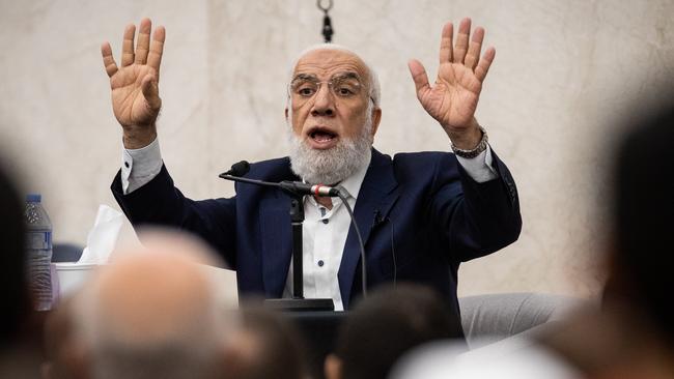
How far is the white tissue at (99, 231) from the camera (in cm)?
565.6
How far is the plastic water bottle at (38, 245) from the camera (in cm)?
487.5
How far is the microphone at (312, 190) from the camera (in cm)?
572.1
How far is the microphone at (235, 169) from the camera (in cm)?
611.3
